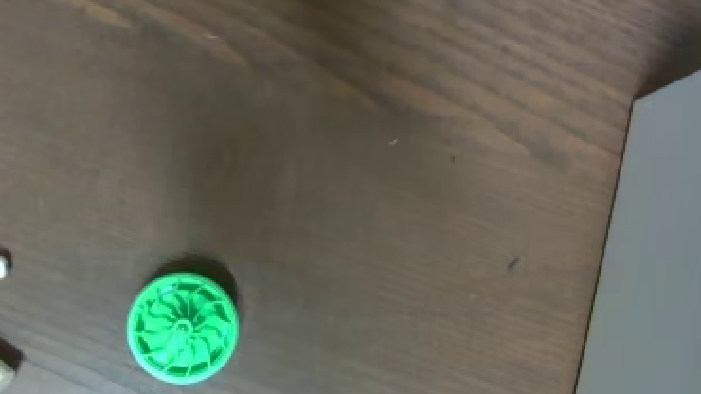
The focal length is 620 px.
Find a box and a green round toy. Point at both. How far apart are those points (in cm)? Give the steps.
Box: at (667, 351), depth ~ 27.6 cm
Green round toy: at (184, 322), depth ~ 28.7 cm
Difference across the image ~ 22.0 cm
Depth difference = 28.7 - 27.6 = 1.1 cm
Straight-line distance = sqrt(difference across the image**2 + depth difference**2) = sqrt(22.0**2 + 1.1**2) = 22.0 cm
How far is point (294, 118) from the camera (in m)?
0.322
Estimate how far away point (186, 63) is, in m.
0.316
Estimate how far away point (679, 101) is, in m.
0.307
